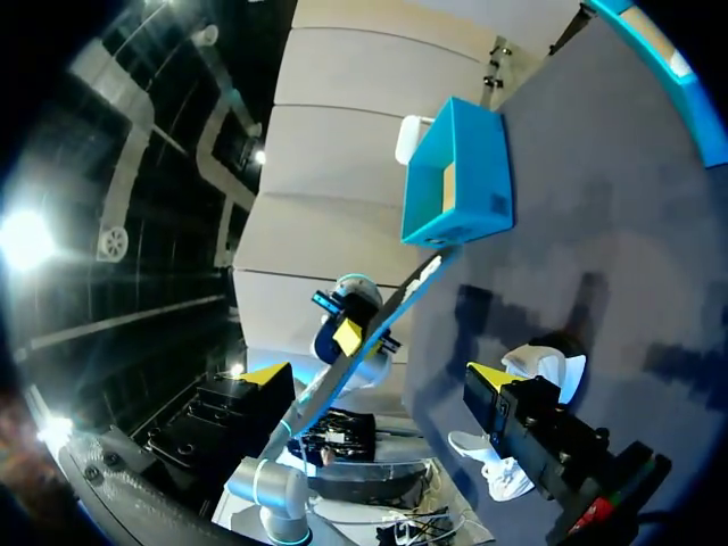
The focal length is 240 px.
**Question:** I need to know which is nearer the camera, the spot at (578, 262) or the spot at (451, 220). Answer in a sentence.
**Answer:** When the spot at (578, 262) and the spot at (451, 220) are compared by distance to the camera, the closer is the spot at (578, 262).

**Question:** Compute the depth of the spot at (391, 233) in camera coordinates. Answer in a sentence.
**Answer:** The distance from the camera to the spot at (391, 233) is 1.89 meters.

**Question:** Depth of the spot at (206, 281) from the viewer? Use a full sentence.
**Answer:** The distance from the camera to the spot at (206, 281) comes out to 4.38 meters.

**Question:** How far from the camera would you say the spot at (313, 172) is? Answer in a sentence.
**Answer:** Looking through the camera, the spot at (313, 172) is about 1.79 meters away.

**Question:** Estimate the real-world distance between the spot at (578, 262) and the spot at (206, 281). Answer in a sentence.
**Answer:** The vector from the spot at (578, 262) to the spot at (206, 281) has a length of 5.89 meters.

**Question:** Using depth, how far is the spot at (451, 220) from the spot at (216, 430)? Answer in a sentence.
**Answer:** The distance from the spot at (451, 220) to the spot at (216, 430) is 0.48 meters.

